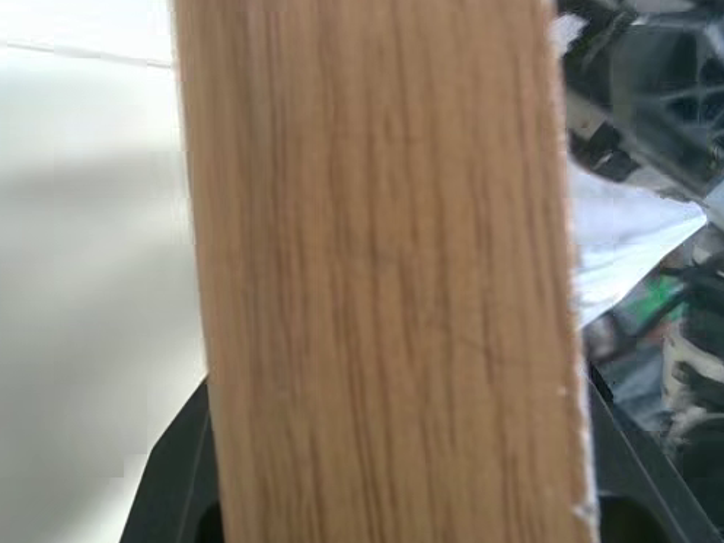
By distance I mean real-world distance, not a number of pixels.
Question: How long would a straight line from the spot at <520, 319> to the spot at <474, 15> be?
Answer: Approx. 1.2 inches

Question: How far is it from the spot at <481, 2> over to the spot at <482, 149>?
Answer: Approx. 0.6 inches

Question: I need to know which of the spot at <254, 29> and the spot at <22, 56> is farther from the camera.
Answer: The spot at <22, 56>

